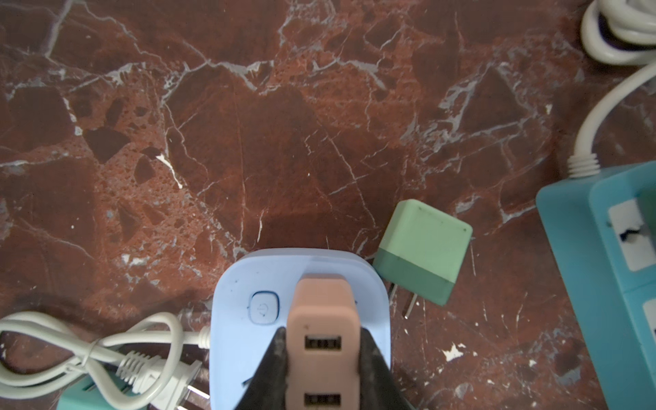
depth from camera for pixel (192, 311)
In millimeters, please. 156 mm.
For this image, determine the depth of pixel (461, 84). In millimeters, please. 157 mm.
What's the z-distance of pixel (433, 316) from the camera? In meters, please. 0.15 m.
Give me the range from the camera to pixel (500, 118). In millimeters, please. 156 mm.
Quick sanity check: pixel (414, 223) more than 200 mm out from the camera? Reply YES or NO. NO.
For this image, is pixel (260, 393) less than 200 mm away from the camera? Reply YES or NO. YES.
